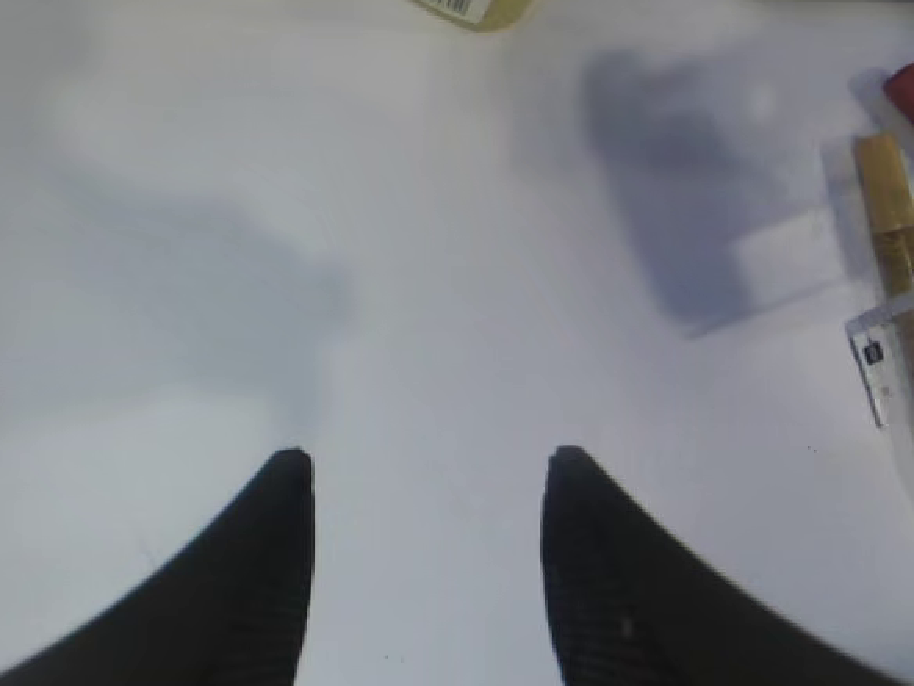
Lining the jaws up with the gold glue tube seen at column 886, row 198 requires a translation of 15 centimeters right and 1 centimeter up.
The approach-axis offset between the TCP and the gold glue tube seen at column 886, row 198 is 15 centimeters.
